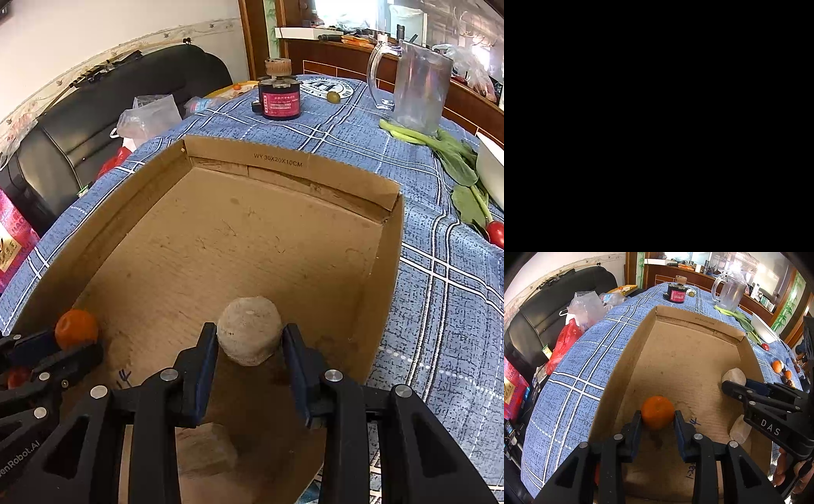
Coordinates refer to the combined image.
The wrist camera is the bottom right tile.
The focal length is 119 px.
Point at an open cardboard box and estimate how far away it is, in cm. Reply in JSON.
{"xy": [630, 353], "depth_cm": 14.2}
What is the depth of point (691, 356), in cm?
18.2
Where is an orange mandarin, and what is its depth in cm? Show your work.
Location: (658, 414)
Edge pixels: (642, 417), (674, 406)
Apparent size = sqrt((674 - 642)^2 + (417 - 406)^2) = 34 px
Real size ≈ 3.2 cm
Depth = focal length * real size / apparent size = 119 * 3.2 / 34 = 11.2 cm
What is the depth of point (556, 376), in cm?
12.9
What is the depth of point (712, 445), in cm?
6.4
